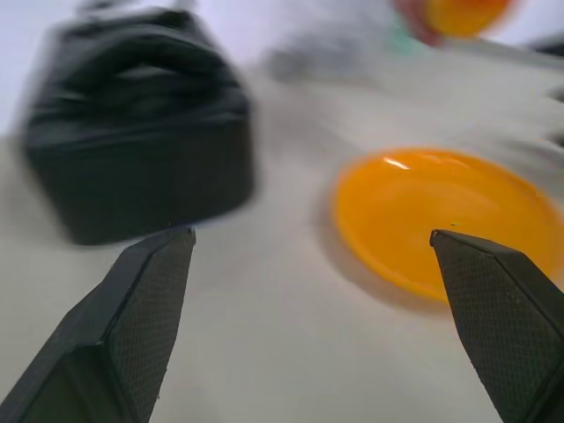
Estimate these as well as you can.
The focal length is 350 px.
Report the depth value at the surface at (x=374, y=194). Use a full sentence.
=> In camera coordinates, the surface at (x=374, y=194) has a depth of 34.8 cm.
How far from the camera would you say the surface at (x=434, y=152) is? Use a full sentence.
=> The z-distance from the camera to the surface at (x=434, y=152) is 37.5 cm.
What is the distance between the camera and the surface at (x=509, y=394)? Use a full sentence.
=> The range from the camera to the surface at (x=509, y=394) is 6.8 cm.
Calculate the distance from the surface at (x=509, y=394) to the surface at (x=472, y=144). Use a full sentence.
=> The vector from the surface at (x=509, y=394) to the surface at (x=472, y=144) has a length of 41.6 cm.
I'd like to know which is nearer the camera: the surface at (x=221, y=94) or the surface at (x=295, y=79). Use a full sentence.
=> Measured from the camera, the closer of the surface at (x=221, y=94) and the surface at (x=295, y=79) is the surface at (x=221, y=94).
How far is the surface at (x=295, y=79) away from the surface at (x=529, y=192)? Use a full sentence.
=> The surface at (x=295, y=79) and the surface at (x=529, y=192) sit about 38.4 cm from each other.
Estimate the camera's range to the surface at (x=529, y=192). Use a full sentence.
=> In this image, the depth of the surface at (x=529, y=192) is roughly 32.5 cm.
